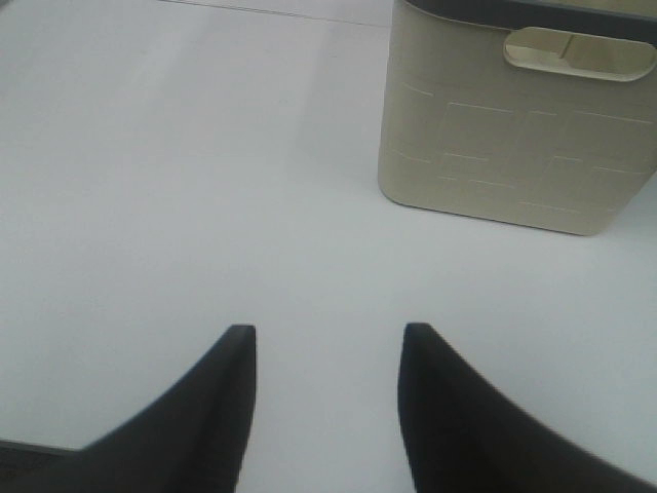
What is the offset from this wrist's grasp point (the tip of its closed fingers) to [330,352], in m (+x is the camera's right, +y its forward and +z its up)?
(0.001, 0.270, -0.063)

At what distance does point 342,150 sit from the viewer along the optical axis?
53.5cm

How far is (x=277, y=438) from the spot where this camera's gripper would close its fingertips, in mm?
257

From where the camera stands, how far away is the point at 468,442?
74 mm

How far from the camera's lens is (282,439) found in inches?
13.76

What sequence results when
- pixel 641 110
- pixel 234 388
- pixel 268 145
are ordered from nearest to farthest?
pixel 234 388
pixel 641 110
pixel 268 145

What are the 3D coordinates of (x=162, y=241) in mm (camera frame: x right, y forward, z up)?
(-145, 449, -11)

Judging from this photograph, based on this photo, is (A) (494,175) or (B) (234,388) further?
(A) (494,175)

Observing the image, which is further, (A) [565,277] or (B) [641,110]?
(A) [565,277]

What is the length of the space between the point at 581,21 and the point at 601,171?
0.141 meters

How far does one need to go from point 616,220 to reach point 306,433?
0.351m

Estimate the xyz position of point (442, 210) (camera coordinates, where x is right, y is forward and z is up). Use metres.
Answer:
(0.106, 0.478, 0.017)

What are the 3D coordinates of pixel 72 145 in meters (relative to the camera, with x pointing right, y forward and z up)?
(-0.258, 0.521, 0.084)

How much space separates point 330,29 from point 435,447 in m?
0.666

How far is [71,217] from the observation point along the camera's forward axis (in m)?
0.461

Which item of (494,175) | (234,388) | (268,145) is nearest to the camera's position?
(234,388)

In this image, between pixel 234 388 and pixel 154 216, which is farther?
pixel 154 216

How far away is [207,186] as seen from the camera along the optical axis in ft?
1.619

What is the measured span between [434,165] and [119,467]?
39.4 centimetres

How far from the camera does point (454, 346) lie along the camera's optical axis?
0.397 meters

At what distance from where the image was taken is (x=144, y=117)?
0.553 metres

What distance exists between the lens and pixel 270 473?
1.102ft

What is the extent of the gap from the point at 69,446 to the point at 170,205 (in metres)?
0.214

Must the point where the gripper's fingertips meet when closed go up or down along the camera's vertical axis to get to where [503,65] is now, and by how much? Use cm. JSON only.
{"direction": "up", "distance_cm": 13.9}

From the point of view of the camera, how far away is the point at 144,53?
628mm

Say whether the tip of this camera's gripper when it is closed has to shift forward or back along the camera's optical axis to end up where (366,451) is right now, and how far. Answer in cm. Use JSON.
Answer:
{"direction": "forward", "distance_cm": 22.6}

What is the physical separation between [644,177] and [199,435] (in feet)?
1.393
